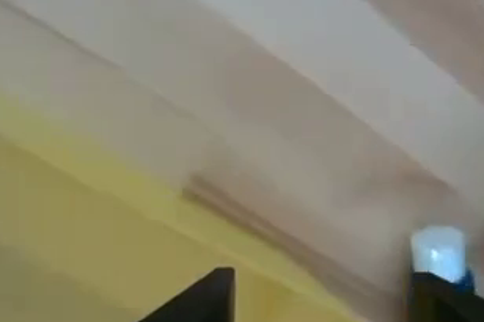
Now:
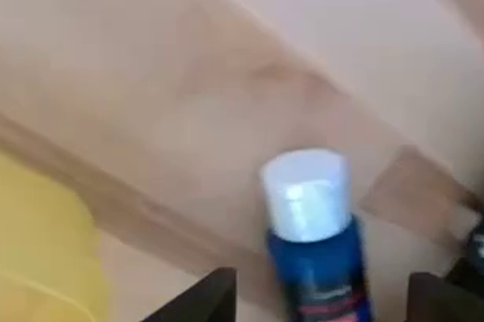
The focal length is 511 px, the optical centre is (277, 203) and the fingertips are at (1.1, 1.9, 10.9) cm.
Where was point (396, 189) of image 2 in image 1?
out of view
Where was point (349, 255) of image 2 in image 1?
[469, 292]
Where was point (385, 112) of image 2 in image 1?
[478, 200]
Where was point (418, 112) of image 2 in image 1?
out of view
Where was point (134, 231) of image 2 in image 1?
[326, 283]
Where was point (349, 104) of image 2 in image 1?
[455, 197]
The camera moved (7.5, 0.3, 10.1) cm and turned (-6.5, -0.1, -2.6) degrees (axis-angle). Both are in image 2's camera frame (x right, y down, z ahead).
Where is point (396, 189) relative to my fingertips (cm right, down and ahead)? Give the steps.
Match in image 1: out of view, so can't triangulate
Estimated depth ≈ 19.7 cm
Right of the camera = (x - centre x) * depth / focal length = (396 - 277) * 19.7 / 511 = 4.6 cm
Down from the camera = (y - centre y) * depth / focal length = (189 - 203) * 19.7 / 511 = -0.5 cm
Offset = (right, down, depth) - fingertips = (4.6, -0.5, 19.7) - (1.1, 1.9, 10.9) = (3.5, -2.4, 8.8) cm
Is that point where the fingertips would close? no
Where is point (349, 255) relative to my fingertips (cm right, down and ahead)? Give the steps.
Match in image 1: (469, 292)
Lens distortion: small
Corrected for the turn = (469, 292) rotated by (6.5, 0.1, 2.6) degrees = (464, 242)
Shift in x = 464 - 349 = 115 px
Pixels from centre = 464 - 277 = 187 px
Depth = (focal length * move right - pixels from centre * move ahead) / shift = (511 * 7.5 - 187 * 10.1) / 115 = (3832.5 - 1888.7) / 115 = 1943.8 / 115 = 16.9 cm
Right of the camera = (x - centre x) * depth / focal length = (349 - 277) * 16.9 / 511 = 2.4 cm
Down from the camera = (y - centre y) * depth / focal length = (255 - 203) * 16.9 / 511 = 1.7 cm
Offset = (right, down, depth) - fingertips = (2.4, 1.7, 16.9) - (1.1, 1.9, 10.9) = (1.3, -0.2, 6.0) cm
Is that point where the fingertips would close? no
